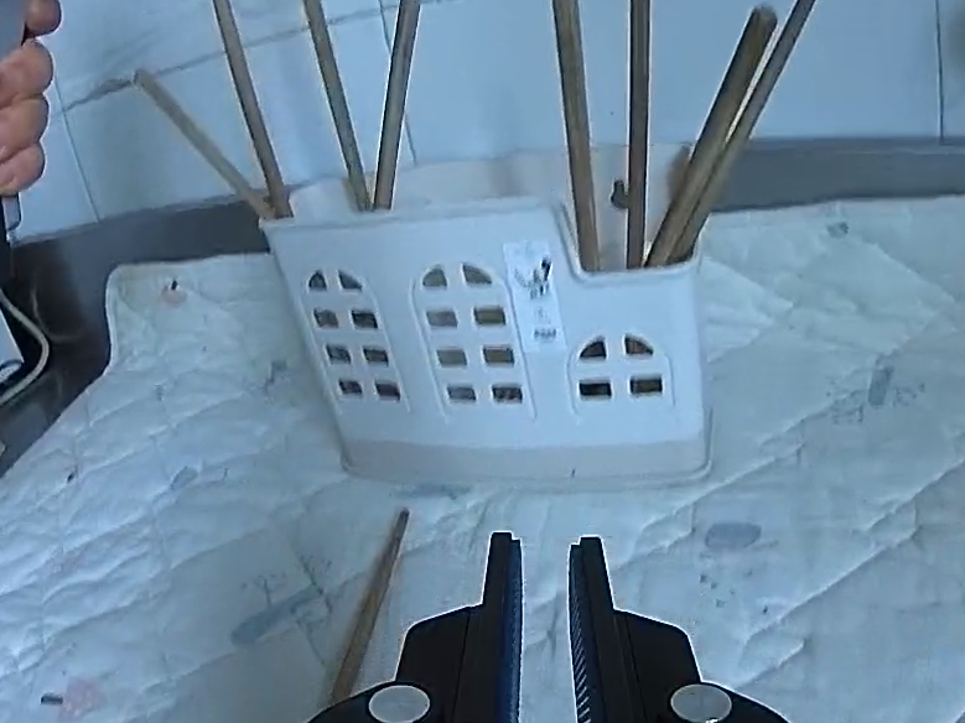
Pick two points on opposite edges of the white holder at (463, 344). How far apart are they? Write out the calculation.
Physical size ≈ 15.5 cm
Opposite edges: (473, 162), (498, 483)
Apparent size = sqrt((498 - 473)^2 + (483 - 162)^2) = 322 px
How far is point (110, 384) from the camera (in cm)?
55.2
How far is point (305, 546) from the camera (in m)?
0.35
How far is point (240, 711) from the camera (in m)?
0.27
